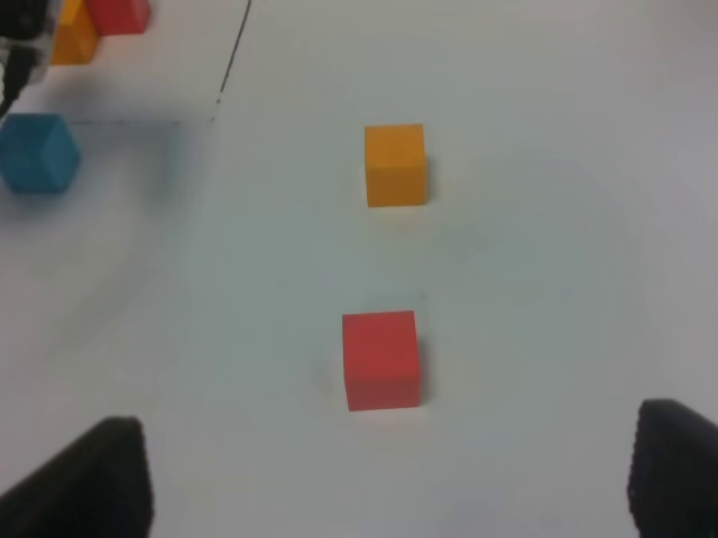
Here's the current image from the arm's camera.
**quick check: the red cube seen at x=381, y=359 left or right of the tool tip**
Right

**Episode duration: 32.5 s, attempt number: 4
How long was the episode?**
The episode lasted 32.5 s.

**How far must the jaws travel forward to reach the level of the orange cube seen at x=395, y=165 in cm?**
32.0cm

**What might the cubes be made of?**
The cubes look like they are made of smooth plastic or painted wood.

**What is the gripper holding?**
Nothing

**Give the along-axis distance from the fingertip plane to the red cube seen at x=381, y=359. (in cm)**
20.2cm

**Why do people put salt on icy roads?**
Salt lowers the freezing point of water, which helps the ice melt.

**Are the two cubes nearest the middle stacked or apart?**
They are sitting apart on the surface.

